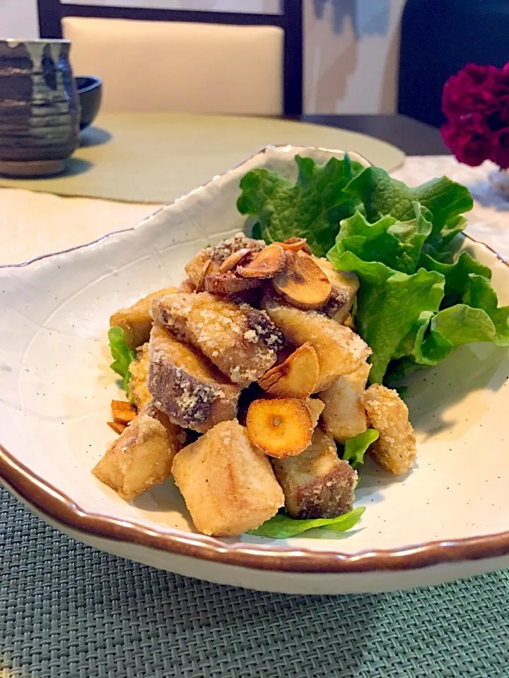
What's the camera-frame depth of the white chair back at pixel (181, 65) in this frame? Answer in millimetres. 1497 millimetres
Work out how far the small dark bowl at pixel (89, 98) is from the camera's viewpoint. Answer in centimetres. 107.5 centimetres
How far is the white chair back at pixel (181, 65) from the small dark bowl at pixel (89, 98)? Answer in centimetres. 45.4 centimetres
